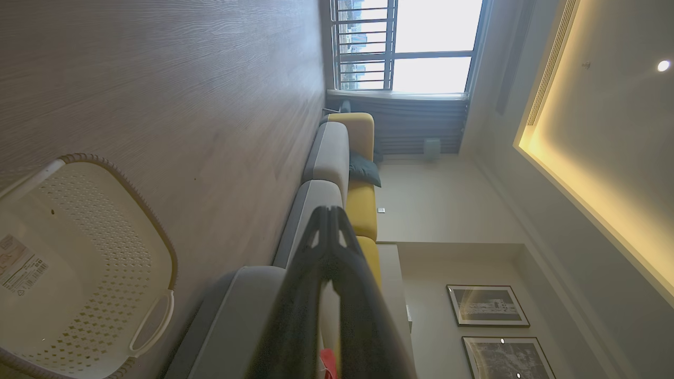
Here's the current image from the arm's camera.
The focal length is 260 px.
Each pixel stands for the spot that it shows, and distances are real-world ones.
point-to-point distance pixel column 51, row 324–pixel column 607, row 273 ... 331 centimetres
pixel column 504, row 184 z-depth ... 343 centimetres
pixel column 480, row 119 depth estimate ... 370 centimetres
